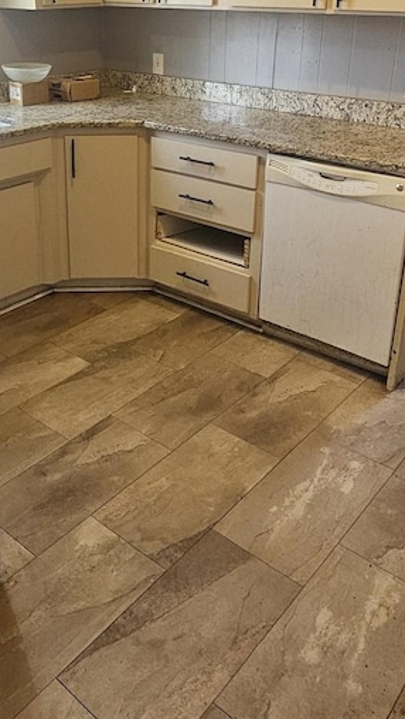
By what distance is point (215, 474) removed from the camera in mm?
2374

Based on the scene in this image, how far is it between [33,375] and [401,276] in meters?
1.47

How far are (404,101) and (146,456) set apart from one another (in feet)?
6.04

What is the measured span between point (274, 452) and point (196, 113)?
169cm

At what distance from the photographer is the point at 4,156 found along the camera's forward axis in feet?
9.35

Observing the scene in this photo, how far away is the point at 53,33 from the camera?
3435 millimetres

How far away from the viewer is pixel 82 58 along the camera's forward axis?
3650 millimetres

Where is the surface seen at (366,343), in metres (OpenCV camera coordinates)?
(0.64, -0.09, 2.83)

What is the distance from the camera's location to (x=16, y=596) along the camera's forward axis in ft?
6.29

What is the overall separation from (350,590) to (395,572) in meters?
0.15

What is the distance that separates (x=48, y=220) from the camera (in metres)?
3.21

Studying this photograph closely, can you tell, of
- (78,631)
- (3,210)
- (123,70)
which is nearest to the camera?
(78,631)

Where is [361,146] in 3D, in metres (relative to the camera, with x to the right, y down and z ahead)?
(0.62, -0.85, 2.68)

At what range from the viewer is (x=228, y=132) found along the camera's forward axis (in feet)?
9.39

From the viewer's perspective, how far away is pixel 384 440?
258 cm

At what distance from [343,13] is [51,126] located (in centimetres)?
134

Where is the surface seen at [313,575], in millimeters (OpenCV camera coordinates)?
(290, 557, 2053)

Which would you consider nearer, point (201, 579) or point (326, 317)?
point (201, 579)

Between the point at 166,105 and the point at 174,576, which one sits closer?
the point at 174,576

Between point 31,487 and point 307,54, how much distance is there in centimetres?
225

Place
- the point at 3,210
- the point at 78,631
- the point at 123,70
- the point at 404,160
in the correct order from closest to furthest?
the point at 78,631
the point at 404,160
the point at 3,210
the point at 123,70

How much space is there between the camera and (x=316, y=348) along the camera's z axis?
305 centimetres

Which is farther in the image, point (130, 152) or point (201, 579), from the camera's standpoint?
point (130, 152)
